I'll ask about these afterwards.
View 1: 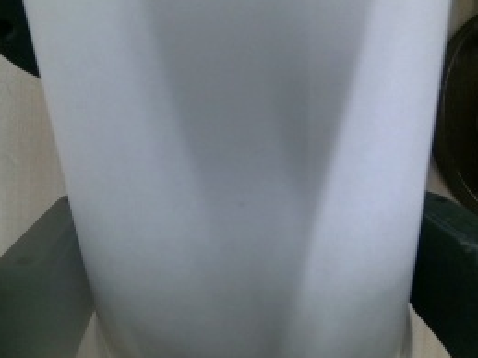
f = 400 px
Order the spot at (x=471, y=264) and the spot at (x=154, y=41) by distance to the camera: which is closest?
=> The spot at (x=154, y=41)
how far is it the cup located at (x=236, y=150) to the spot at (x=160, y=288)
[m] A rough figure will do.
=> 0.03 m
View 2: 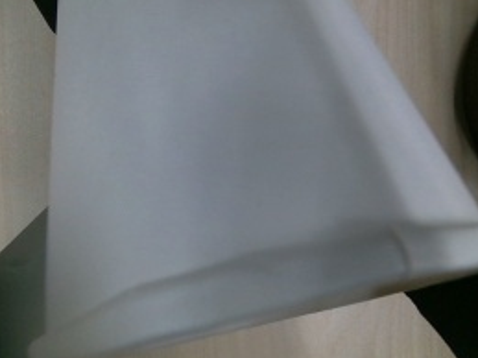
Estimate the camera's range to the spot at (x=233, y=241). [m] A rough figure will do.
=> 0.07 m
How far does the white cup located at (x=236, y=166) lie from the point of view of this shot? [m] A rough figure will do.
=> 0.08 m
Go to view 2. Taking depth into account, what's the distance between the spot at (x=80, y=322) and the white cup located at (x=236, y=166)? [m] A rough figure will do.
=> 0.04 m
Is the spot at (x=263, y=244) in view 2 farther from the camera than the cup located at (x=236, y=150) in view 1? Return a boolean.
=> True
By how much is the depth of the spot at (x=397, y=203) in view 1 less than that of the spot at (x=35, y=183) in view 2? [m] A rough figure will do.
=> 0.10 m
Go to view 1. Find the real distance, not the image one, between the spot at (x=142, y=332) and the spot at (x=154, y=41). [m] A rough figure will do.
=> 0.05 m
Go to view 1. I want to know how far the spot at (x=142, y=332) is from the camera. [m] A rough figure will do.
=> 0.07 m
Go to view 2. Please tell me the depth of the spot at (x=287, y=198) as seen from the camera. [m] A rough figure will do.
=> 0.08 m
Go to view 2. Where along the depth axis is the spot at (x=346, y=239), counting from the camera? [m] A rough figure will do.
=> 0.07 m
